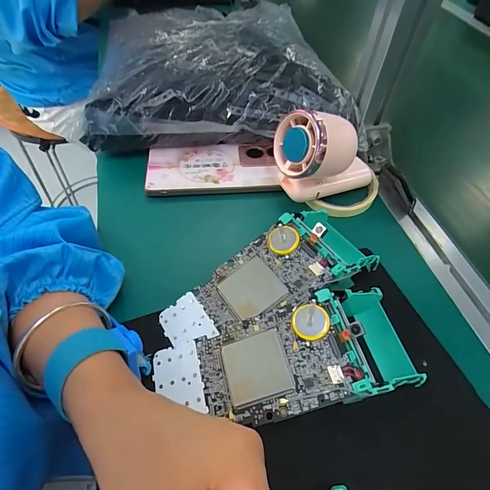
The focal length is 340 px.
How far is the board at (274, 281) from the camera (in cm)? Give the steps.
Edge pixels: (213, 325), (347, 239)
Physical size ≈ 12.7 cm
Apparent size = √((347 − 213)² + (325 − 239)²) = 159 px
Depth = focal length × physical size ÷ apparent size = 340 × 12.7 ÷ 159 = 27.2 cm
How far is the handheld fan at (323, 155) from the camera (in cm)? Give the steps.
Edge pixels: (277, 167), (369, 167)
Physical size ≈ 9.2 cm
Apparent size = 369 − 277 = 92 px
Depth = focal length × physical size ÷ apparent size = 340 × 9.2 ÷ 92 = 34.0 cm
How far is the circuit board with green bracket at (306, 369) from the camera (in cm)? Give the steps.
Edge pixels: (154, 384), (427, 376)
Physical size ≈ 18.4 cm
Apparent size = √((427 − 154)² + (384 − 376)²) = 273 px
Depth = focal length × physical size ÷ apparent size = 340 × 18.4 ÷ 273 = 22.9 cm
